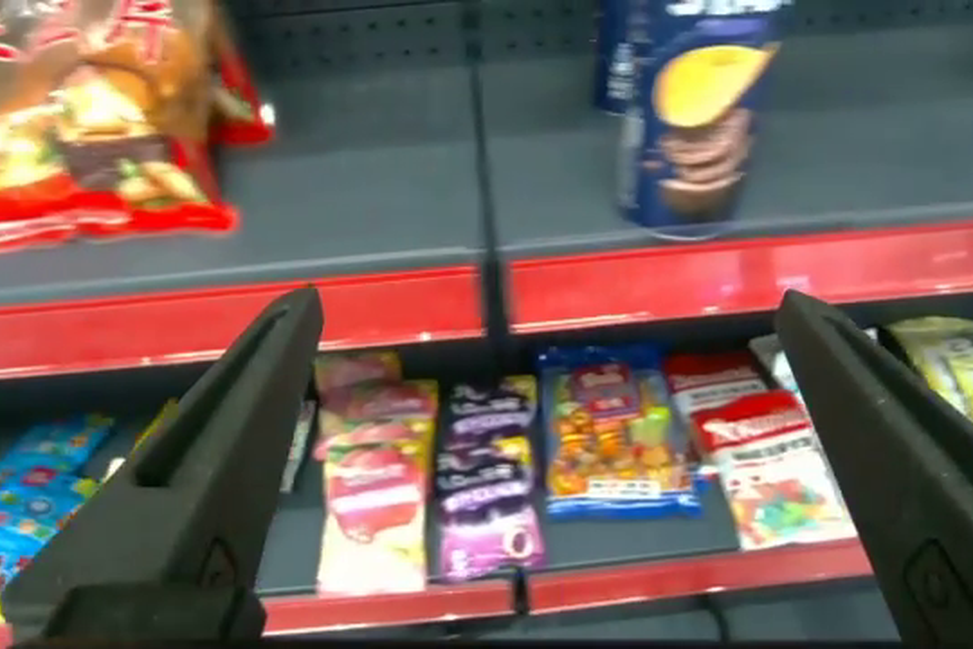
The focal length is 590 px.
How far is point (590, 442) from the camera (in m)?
0.689
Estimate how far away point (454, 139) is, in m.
0.439
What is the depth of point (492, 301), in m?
0.335
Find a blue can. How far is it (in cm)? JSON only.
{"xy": [703, 42], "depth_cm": 25.5}
